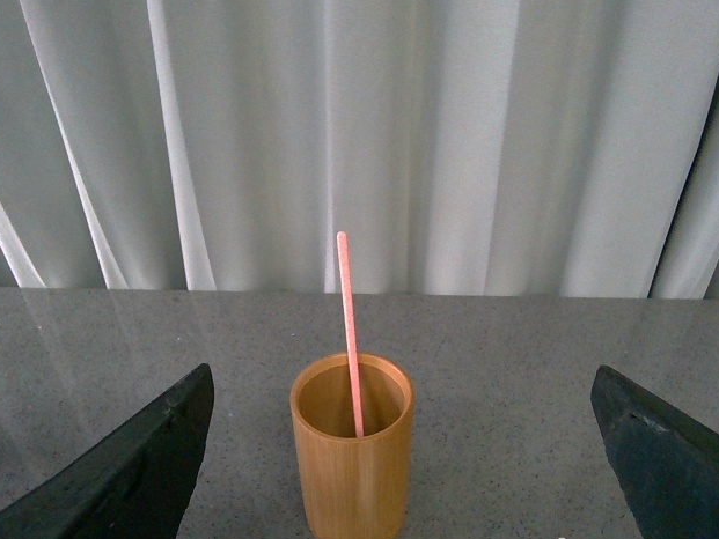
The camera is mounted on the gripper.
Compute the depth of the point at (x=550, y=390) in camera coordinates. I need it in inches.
It's about 19.2 in away.
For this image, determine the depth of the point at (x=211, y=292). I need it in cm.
Somewhere near 66.6 cm.
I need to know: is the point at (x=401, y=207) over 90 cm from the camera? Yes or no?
No.
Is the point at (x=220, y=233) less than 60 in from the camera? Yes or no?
Yes.
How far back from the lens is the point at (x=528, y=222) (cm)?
It's 60.2 cm away.
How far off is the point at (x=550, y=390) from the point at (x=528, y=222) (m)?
I'd say 0.222 m.
